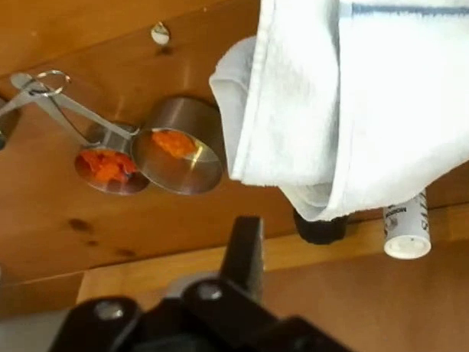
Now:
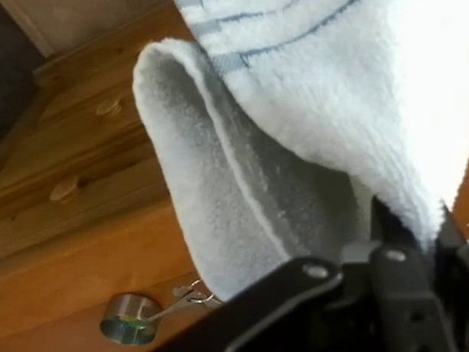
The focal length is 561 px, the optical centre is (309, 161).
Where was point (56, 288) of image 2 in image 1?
out of view
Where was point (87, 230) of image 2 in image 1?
out of view
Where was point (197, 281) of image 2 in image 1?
[49, 74]
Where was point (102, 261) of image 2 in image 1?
out of view
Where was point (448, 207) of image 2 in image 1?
moved
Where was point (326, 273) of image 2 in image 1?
on the gripper
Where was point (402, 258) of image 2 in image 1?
on the gripper
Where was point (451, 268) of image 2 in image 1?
on the gripper
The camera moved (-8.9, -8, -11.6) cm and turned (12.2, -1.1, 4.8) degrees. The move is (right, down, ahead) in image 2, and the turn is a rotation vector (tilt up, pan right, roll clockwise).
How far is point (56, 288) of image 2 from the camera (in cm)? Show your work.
Same point in image 1: out of view, so can't triangulate
Depth ≈ 61.0 cm
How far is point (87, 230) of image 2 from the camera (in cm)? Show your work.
Same point in image 1: out of view, so can't triangulate
Depth ≈ 58.0 cm
